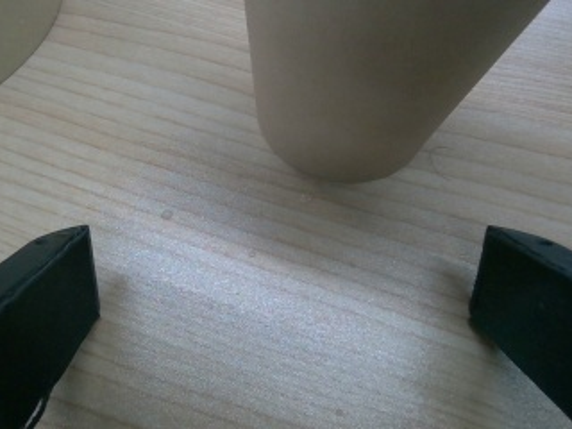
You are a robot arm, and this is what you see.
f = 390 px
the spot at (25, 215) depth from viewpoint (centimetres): 10.4
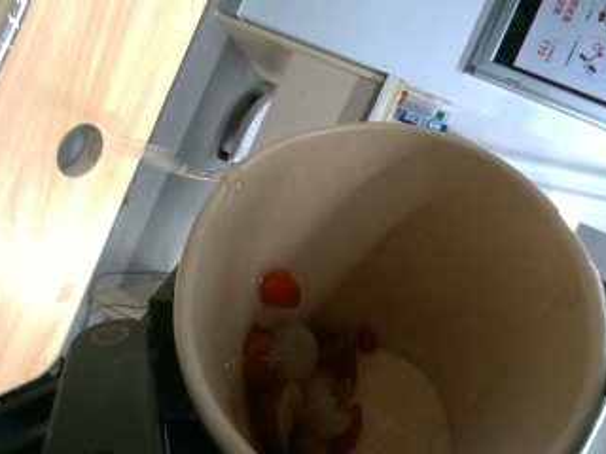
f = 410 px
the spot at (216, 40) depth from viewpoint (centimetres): 159.6
